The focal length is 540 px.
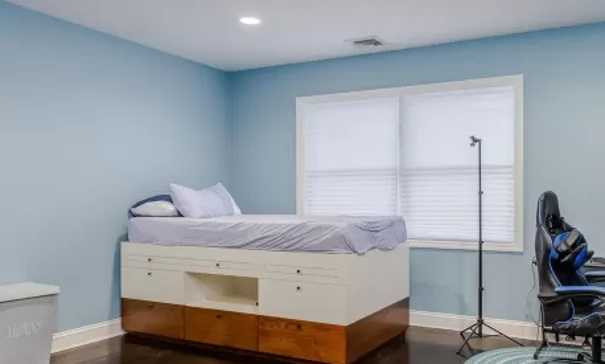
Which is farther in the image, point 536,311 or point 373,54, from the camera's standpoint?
point 373,54

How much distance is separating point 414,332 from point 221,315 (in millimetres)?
1631

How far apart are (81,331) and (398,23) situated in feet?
11.4

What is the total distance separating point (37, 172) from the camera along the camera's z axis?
13.7ft

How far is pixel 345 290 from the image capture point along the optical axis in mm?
3516

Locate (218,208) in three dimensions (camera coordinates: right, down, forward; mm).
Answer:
(-749, 247, 5012)

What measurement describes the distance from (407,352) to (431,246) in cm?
109

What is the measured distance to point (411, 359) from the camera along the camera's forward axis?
3740 millimetres

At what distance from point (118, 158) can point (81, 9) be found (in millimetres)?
1201

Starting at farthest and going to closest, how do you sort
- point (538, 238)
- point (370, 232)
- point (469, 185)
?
point (469, 185), point (370, 232), point (538, 238)

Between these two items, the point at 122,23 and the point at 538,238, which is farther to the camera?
the point at 122,23

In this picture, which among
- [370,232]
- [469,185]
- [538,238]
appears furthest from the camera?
[469,185]

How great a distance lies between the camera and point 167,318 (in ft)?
14.4

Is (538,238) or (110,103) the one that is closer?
(538,238)

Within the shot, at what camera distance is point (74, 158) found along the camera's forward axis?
175 inches

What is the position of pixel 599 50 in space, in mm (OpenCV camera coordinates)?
(2295, -1015, 3964)

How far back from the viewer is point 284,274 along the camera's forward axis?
3.79 m

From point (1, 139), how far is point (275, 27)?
2.11 metres

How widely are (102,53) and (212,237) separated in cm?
180

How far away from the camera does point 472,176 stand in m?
4.50

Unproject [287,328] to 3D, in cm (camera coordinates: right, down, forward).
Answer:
(-10, 103, 376)

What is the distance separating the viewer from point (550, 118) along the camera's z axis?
4.15 metres

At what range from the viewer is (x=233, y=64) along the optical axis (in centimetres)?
562
